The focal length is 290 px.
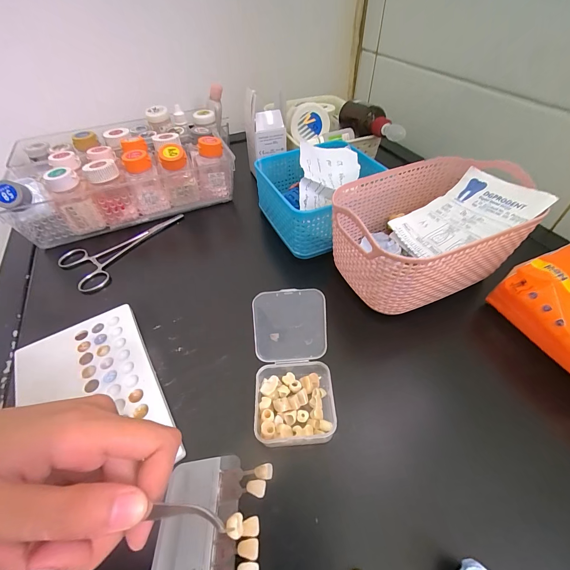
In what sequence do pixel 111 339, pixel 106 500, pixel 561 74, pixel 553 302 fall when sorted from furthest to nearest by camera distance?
1. pixel 561 74
2. pixel 111 339
3. pixel 553 302
4. pixel 106 500

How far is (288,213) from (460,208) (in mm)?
166

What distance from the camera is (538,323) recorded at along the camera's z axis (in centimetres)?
22.6

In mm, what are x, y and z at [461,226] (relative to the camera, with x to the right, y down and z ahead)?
(161, -53, 265)

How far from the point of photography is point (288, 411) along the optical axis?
8.25 inches

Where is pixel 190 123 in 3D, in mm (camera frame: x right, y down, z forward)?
(-146, -250, 448)

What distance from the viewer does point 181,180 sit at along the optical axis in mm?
357

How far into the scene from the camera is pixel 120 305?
275 millimetres

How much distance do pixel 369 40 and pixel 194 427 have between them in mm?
658

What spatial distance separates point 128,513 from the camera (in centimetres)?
12.7

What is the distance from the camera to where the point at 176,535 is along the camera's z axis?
16.5 cm

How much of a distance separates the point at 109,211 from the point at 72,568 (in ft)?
1.08

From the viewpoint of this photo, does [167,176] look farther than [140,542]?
Yes

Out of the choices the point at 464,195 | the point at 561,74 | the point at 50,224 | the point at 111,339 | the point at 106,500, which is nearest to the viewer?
the point at 106,500

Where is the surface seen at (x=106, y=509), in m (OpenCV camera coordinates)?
(-0.076, 0.095, 0.123)

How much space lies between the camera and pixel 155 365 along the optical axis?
0.804 feet

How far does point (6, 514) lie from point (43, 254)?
0.33m

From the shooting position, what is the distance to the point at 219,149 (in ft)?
1.20

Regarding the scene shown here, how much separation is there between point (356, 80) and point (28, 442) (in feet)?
2.29

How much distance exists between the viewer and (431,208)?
0.962 feet

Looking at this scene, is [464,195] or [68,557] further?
[464,195]

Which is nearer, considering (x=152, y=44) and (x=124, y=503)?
(x=124, y=503)

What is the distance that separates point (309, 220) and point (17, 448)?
25.1 cm
